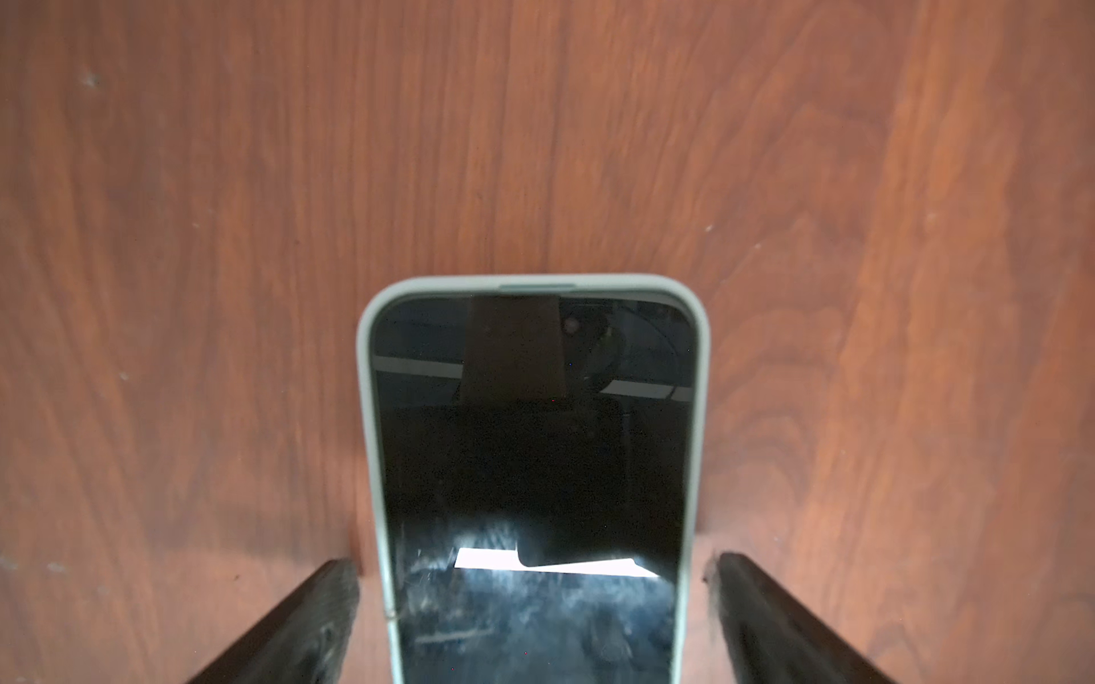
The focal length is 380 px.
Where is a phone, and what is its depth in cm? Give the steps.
Pixel: (532, 444)
Opposite edges: (369, 479), (699, 479)
Span in pixels = 699 - 369 = 330 px
Physical span ≈ 8.1 cm
Depth = focal length * physical span / span in pixels = 380 * 8.1 / 330 = 9.3 cm
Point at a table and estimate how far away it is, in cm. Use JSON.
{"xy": [178, 237], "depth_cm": 8.5}
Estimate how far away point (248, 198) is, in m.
0.084
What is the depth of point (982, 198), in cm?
9.5
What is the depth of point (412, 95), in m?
0.082
